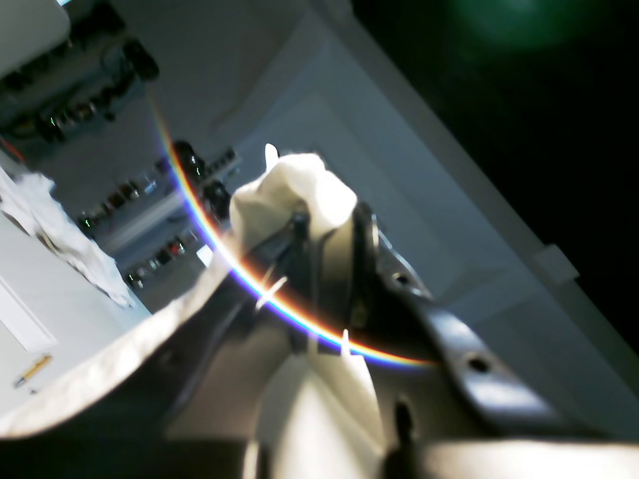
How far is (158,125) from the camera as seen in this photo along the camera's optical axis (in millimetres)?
1494

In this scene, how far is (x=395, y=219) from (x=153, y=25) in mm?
1283

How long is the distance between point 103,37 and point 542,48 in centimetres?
157.8

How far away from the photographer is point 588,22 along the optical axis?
3.900 ft

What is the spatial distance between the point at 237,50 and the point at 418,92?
30.47 inches

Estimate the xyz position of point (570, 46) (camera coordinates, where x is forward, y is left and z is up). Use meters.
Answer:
(1.243, -0.889, 0.686)

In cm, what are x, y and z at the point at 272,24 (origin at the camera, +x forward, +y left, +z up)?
(151.8, 19.3, 89.7)

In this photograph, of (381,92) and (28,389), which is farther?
(381,92)

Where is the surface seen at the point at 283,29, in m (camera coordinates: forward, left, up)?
(1.517, 0.146, 0.874)

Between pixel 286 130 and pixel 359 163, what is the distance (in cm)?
33.1

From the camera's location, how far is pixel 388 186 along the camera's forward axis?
150.2 centimetres

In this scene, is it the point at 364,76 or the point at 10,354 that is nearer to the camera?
the point at 10,354

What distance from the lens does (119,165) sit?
1.479 metres

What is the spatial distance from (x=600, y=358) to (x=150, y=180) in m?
1.937

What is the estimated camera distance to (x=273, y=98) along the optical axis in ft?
4.985

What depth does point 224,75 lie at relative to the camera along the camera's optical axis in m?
1.523

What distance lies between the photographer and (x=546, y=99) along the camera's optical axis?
1349mm

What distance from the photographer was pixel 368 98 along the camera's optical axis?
1507mm

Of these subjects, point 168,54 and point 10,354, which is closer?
point 10,354

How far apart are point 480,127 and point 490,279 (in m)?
0.633

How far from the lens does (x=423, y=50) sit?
1466 mm
